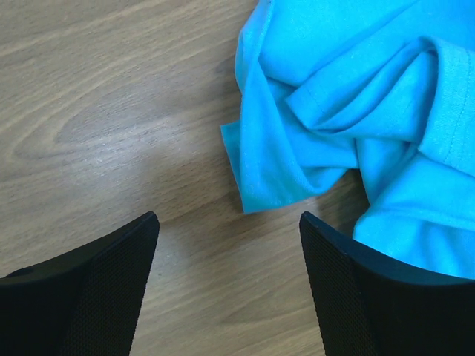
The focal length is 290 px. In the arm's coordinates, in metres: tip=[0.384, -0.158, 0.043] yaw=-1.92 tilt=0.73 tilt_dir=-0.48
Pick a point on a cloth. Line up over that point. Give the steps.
Cloth: at (361, 84)
Where the gripper would land: (224, 206)
Offset right in the image ≈ 0.068 m
Offset up in the image ≈ 0.067 m
Image right, in the arm's axes = (cos(yaw), sin(yaw)) = (cos(-1.92), sin(-1.92)) = (-0.342, -0.940)
Image up, in the arm's axes = (-sin(yaw), cos(yaw)) = (0.940, -0.342)
Move = offset right × image right + offset up × image up = 0.068 × (-0.342, -0.940) + 0.067 × (0.940, -0.342) = (0.040, -0.087) m
New position = tip + move = (0.384, -0.158) + (0.040, -0.087) = (0.424, -0.245) m
Length of the move = √(0.040² + (-0.087)²) = 0.096 m
Lined up already (within 0.02 m)? 0.096 ≥ 0.02, so no
